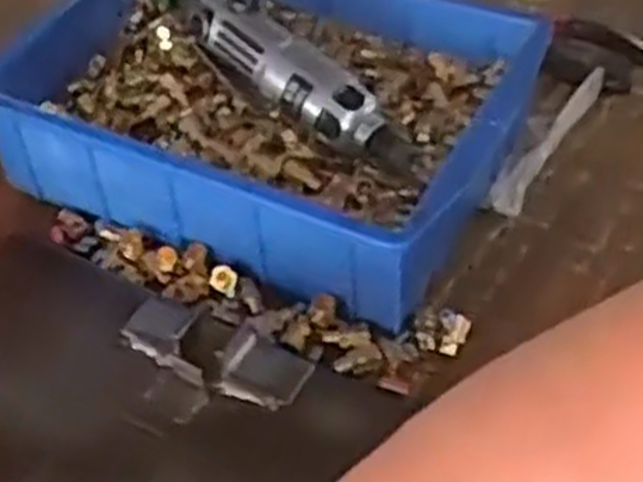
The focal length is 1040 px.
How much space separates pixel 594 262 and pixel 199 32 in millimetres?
264

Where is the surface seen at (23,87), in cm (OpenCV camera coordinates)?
(-18.5, -9.5, 63.4)

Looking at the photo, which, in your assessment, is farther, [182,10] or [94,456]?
[182,10]

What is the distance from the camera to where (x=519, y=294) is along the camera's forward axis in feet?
1.896

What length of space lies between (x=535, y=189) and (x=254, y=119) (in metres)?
0.170

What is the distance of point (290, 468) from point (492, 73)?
0.257 meters

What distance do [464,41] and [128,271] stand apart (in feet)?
0.780

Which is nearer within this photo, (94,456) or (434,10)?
(94,456)

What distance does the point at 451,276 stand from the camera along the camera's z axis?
0.594 metres

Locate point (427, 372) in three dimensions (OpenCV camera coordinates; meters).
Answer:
(0.053, 0.066, 0.536)

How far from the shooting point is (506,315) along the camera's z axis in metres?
0.566

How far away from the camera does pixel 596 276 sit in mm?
577

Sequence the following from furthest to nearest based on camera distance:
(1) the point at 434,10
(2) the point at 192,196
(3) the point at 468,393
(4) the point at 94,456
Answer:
(1) the point at 434,10
(2) the point at 192,196
(4) the point at 94,456
(3) the point at 468,393

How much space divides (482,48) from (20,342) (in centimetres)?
31.1

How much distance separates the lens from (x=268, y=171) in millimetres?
592

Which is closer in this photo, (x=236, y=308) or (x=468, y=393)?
(x=468, y=393)

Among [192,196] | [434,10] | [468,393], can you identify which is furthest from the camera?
[434,10]

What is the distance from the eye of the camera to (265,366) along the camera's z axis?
1.720 feet

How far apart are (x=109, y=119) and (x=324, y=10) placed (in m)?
0.156

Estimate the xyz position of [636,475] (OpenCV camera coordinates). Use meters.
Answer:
(0.109, 0.081, 0.375)

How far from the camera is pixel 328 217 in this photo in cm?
50.1

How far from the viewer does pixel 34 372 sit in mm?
532

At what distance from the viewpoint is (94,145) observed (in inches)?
22.10
